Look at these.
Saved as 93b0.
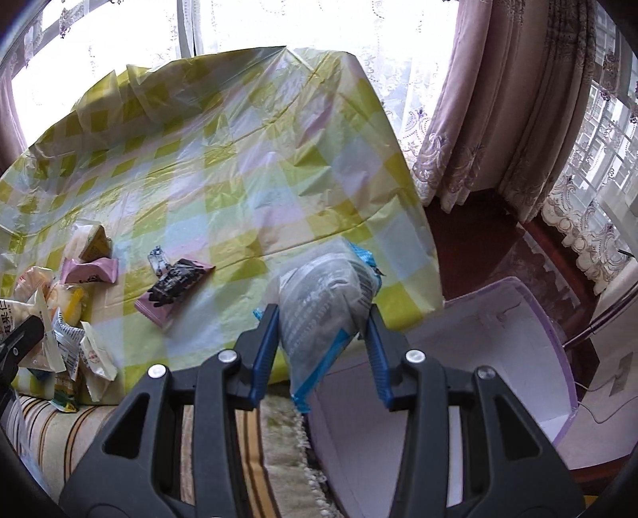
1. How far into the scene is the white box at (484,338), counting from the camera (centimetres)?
approx. 31.1 centimeters
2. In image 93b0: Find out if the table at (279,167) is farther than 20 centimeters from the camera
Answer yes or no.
yes
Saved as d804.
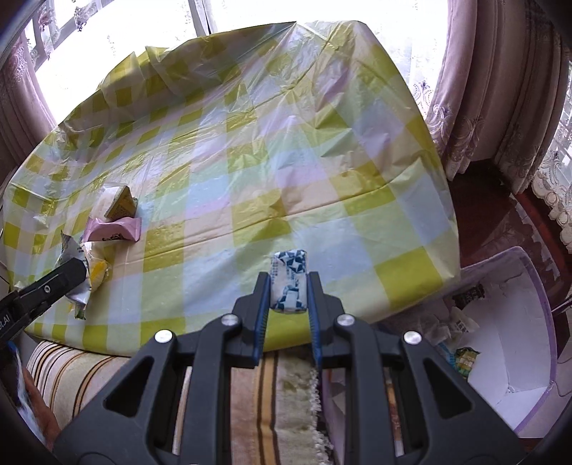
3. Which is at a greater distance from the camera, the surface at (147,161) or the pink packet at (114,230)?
the surface at (147,161)
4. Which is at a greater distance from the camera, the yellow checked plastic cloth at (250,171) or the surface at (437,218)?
the yellow checked plastic cloth at (250,171)
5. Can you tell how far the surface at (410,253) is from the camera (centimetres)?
approx. 17.6 centimeters
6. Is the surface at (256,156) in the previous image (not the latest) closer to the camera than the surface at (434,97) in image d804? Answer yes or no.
yes
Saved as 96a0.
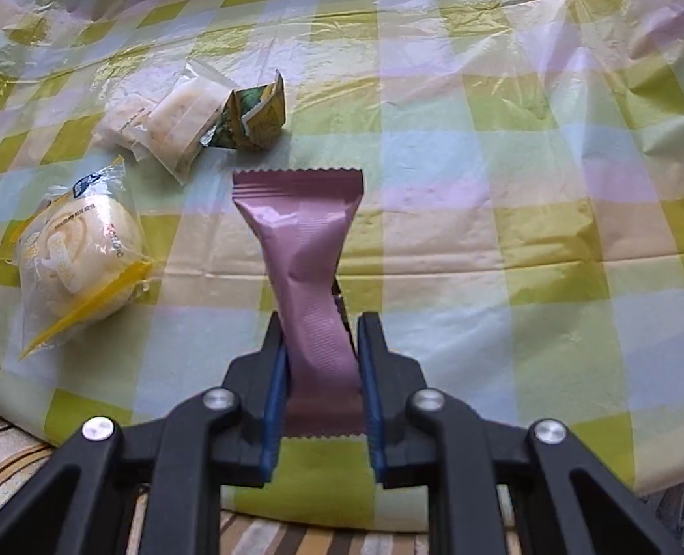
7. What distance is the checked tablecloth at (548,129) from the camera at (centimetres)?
approx. 20.8 centimeters
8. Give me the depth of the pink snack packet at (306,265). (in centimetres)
approx. 10.4 centimeters
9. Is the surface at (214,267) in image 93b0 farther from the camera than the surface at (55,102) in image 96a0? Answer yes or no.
no
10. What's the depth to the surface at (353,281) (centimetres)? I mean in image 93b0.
approx. 10.3 centimeters
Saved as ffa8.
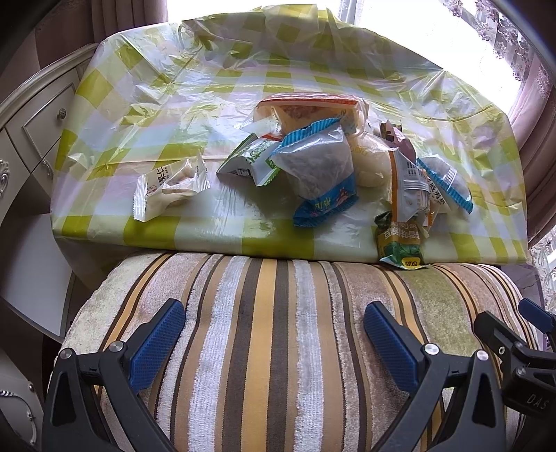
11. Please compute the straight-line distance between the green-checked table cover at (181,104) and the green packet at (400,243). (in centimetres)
approx. 36.8 centimeters
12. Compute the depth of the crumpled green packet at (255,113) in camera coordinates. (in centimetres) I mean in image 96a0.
approx. 19.3 centimeters
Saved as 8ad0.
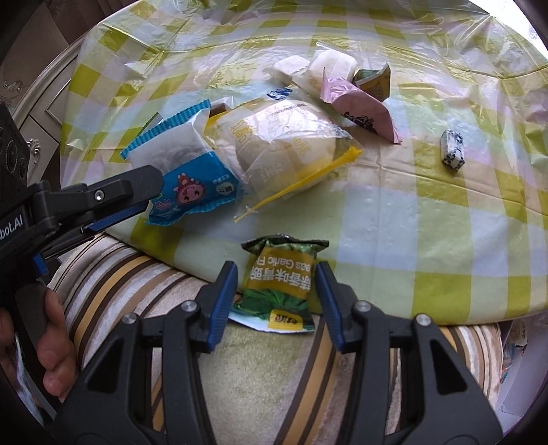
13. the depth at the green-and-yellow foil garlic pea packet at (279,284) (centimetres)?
approx. 11.0 centimeters
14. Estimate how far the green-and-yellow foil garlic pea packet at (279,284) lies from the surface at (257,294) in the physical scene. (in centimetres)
approx. 1.4 centimeters
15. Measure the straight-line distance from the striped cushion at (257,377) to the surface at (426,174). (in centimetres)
approx. 18.0 centimeters
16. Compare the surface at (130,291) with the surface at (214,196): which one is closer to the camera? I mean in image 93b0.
the surface at (130,291)
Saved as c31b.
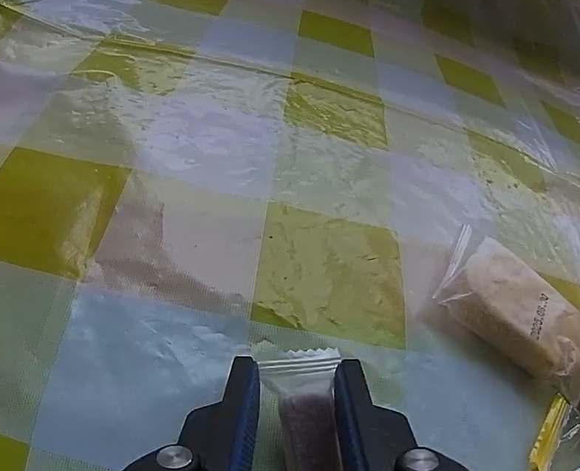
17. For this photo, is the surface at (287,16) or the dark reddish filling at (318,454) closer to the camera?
the dark reddish filling at (318,454)
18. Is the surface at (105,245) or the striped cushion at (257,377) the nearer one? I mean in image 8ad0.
the striped cushion at (257,377)
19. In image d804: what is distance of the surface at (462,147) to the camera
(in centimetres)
approx. 73.4 centimeters
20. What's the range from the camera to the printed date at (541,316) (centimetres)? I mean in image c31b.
approx. 16.0 centimeters
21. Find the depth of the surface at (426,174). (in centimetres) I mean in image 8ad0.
approx. 13.6 centimeters
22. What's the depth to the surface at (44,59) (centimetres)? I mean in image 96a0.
approx. 35.4 centimeters
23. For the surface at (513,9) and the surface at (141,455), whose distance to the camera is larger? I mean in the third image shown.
the surface at (513,9)
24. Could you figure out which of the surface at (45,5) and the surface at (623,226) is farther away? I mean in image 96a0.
the surface at (45,5)
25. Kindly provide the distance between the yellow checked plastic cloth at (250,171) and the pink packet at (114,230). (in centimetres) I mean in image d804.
approx. 19.0 centimeters
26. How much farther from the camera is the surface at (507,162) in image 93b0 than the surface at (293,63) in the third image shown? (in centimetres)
85.0 centimeters
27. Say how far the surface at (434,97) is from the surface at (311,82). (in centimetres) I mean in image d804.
approx. 79.3 centimeters
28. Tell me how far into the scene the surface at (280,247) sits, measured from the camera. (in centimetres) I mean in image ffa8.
approx. 16.6 centimeters
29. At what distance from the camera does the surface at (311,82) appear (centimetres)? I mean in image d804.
approx. 29.9 centimeters
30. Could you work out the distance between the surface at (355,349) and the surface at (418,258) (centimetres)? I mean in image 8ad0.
approx. 8.7 centimeters
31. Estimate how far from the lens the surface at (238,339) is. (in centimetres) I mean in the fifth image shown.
approx. 9.9 centimeters
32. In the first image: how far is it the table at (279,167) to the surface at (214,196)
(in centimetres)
approx. 9.6 centimeters
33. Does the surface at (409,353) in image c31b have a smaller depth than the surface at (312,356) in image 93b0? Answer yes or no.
no
